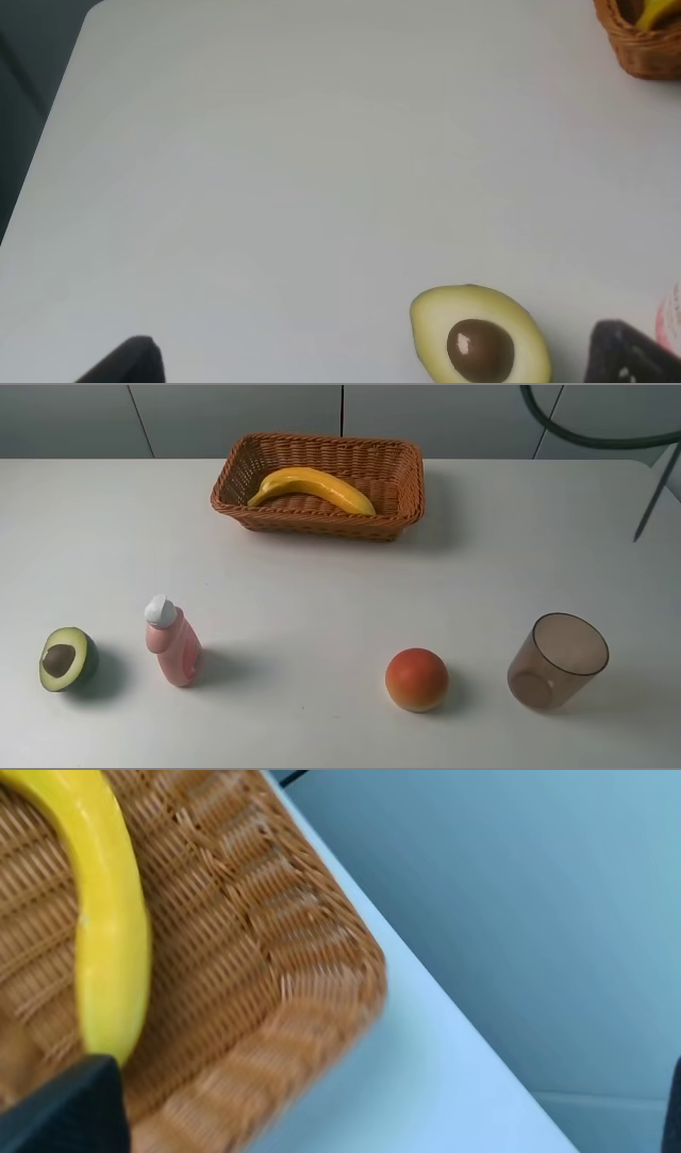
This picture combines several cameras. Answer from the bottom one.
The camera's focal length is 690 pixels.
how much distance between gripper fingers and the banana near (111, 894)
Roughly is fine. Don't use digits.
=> twenty-seven centimetres
